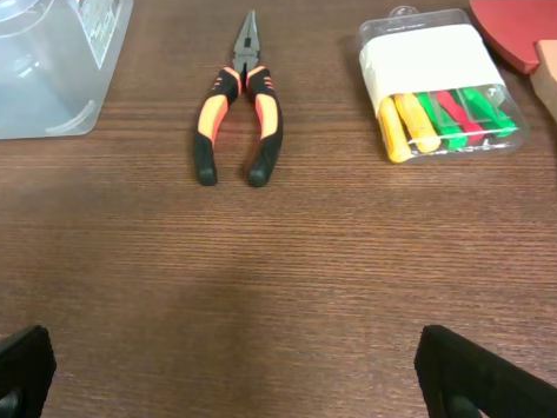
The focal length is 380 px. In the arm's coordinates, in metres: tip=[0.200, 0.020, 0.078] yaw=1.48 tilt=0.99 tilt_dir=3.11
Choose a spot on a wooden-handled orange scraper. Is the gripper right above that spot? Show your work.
Wooden-handled orange scraper: pixel (545, 31)
Where the gripper would land: (249, 389)
Offset right in the picture ≈ 0.201 m
Offset up in the picture ≈ 0.210 m
Picture right, in the arm's axes = (cos(yaw), sin(yaw)) = (cos(1.48), sin(1.48)) = (0.091, 0.996)
Picture up, in the arm's axes = (-sin(yaw), cos(yaw)) = (-0.996, 0.091)
Move = offset right * picture right + offset up * picture up = 0.201 * (0.091, 0.996) + 0.210 * (-0.996, 0.091) = (-0.191, 0.219) m
Goal = tip + move = (0.200, 0.020) + (-0.191, 0.219) = (0.009, 0.239) m
Distance to move = sqrt((-0.191)^2 + 0.219^2) = 0.291 m
Lined up (within 0.02 m)? 0.291 >= 0.02, so no
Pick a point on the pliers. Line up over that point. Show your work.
Pliers: pixel (247, 77)
Where the gripper would land: (249, 389)
Offset right in the picture ≈ 0.004 m
Offset up in the picture ≈ 0.188 m
Picture right, in the arm's axes = (cos(yaw), sin(yaw)) = (cos(1.48), sin(1.48)) = (0.091, 0.996)
Picture up, in the arm's axes = (-sin(yaw), cos(yaw)) = (-0.996, 0.091)
Move = offset right * picture right + offset up * picture up = 0.004 * (0.091, 0.996) + 0.188 * (-0.996, 0.091) = (-0.187, 0.021) m
Goal = tip + move = (0.200, 0.020) + (-0.187, 0.021) = (0.013, 0.041) m
Distance to move = sqrt((-0.187)^2 + 0.021^2) = 0.188 m
Lined up before moving (within 0.02 m)? 0.188 >= 0.02, so no
